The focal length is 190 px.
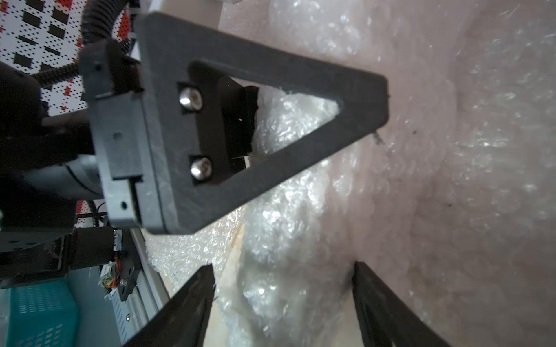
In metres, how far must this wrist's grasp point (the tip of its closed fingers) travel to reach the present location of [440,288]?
0.08

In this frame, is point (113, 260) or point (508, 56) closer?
point (508, 56)

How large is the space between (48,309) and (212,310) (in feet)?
1.90

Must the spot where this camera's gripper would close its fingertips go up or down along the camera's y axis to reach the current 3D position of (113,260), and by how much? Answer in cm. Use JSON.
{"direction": "down", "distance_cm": 10.0}

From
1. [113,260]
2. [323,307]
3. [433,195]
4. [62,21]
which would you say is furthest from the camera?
[62,21]

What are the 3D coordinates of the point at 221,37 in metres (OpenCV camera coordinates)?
(-0.019, -0.041, 0.065)

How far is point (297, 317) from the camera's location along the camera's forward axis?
0.274 feet

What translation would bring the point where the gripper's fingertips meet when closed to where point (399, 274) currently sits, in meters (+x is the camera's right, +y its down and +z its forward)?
(0.068, 0.004, 0.015)

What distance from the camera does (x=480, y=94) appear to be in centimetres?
10.1

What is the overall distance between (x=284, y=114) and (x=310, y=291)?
0.231 ft

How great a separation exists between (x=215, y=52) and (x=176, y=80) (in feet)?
0.05

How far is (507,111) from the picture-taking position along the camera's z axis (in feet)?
0.31

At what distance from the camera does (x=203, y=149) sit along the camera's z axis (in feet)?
0.23

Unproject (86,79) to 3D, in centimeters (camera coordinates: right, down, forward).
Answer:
(-6.9, -3.1, 7.0)

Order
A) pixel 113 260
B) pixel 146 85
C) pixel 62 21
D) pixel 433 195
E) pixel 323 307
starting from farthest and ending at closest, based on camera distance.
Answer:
1. pixel 62 21
2. pixel 113 260
3. pixel 433 195
4. pixel 323 307
5. pixel 146 85

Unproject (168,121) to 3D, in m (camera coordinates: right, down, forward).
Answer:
(-0.037, -0.015, 0.065)

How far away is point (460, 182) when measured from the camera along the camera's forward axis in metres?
0.10

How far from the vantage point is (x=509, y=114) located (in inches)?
3.68

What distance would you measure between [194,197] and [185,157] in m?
0.01

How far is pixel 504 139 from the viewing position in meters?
0.09

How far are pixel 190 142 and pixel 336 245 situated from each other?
0.230ft

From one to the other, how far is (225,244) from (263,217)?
13.5 cm

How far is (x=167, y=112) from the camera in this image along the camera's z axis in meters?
0.07

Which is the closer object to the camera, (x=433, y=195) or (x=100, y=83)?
(x=100, y=83)

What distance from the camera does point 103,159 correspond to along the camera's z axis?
0.235 feet

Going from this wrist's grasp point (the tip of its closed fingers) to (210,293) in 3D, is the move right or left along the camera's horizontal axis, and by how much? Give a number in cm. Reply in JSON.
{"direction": "left", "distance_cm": 3.5}

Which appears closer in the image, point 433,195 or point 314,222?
point 314,222
